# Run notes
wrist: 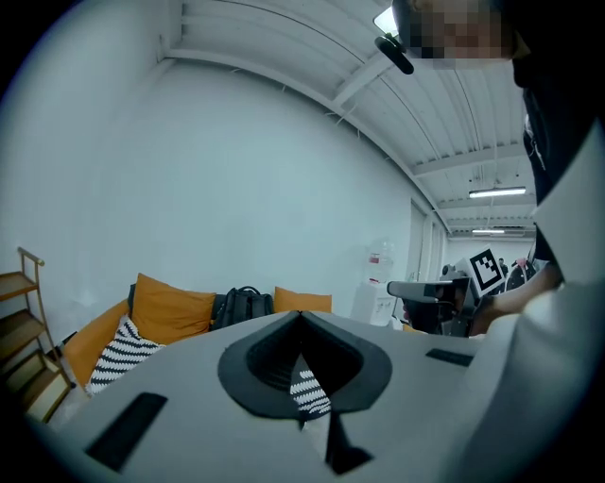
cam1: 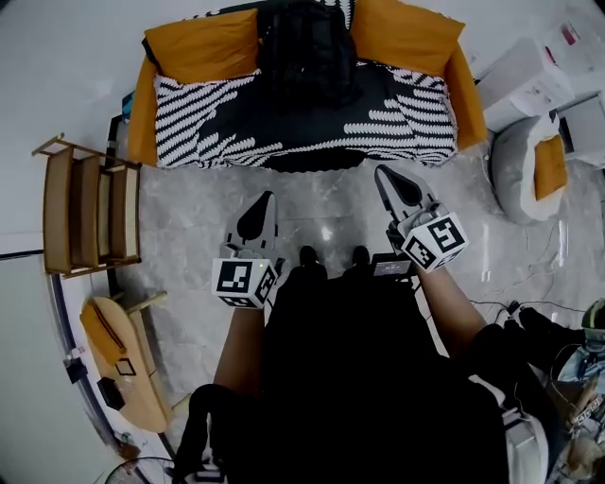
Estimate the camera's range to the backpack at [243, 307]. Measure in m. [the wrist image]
0.72 m
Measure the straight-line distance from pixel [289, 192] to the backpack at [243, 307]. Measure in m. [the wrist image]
0.93 m
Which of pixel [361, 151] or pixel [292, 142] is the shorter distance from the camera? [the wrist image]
pixel [292, 142]
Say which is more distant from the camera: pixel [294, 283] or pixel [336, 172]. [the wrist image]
pixel [336, 172]
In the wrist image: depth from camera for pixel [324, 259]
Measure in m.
1.35 m
